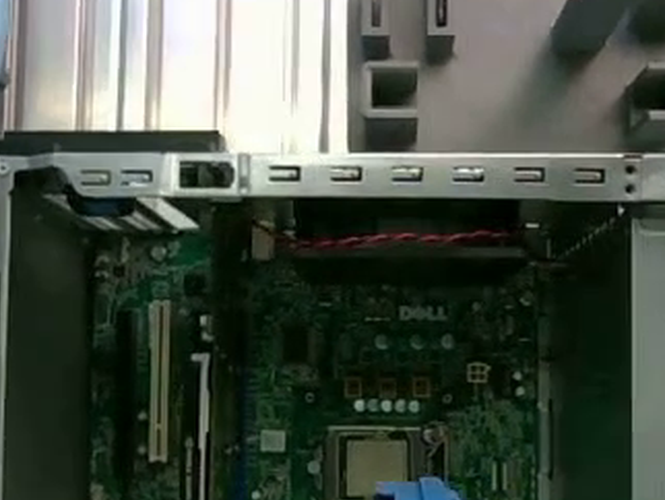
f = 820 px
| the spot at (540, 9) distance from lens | 48 centimetres |
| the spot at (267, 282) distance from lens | 45 centimetres |
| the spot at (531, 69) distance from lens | 47 centimetres |
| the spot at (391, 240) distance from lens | 30 centimetres |
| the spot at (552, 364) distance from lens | 44 centimetres |
